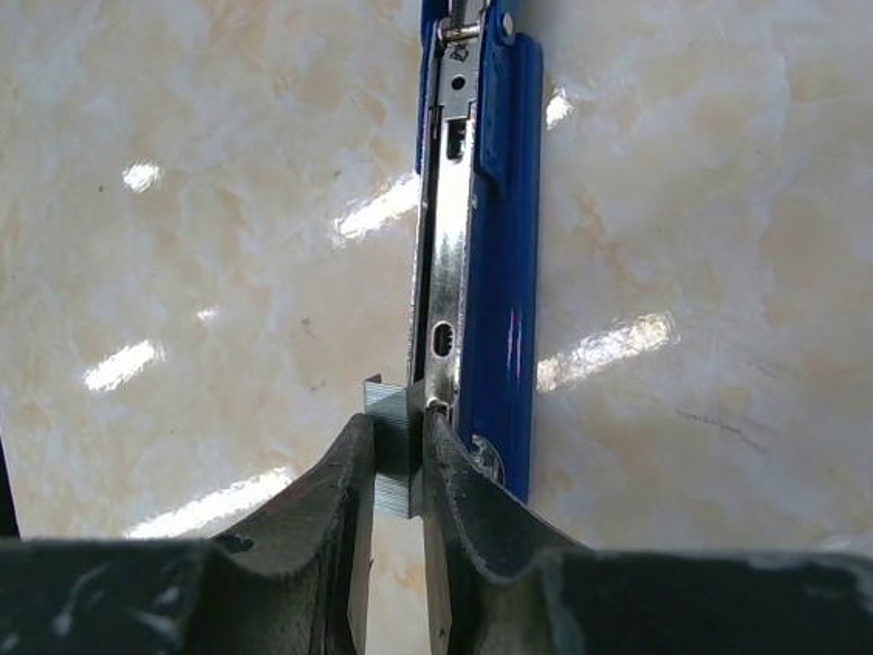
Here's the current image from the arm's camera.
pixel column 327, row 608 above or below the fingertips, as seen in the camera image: below
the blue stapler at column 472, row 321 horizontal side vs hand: right
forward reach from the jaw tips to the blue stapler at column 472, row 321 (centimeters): 3.0
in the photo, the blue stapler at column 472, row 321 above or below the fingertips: above
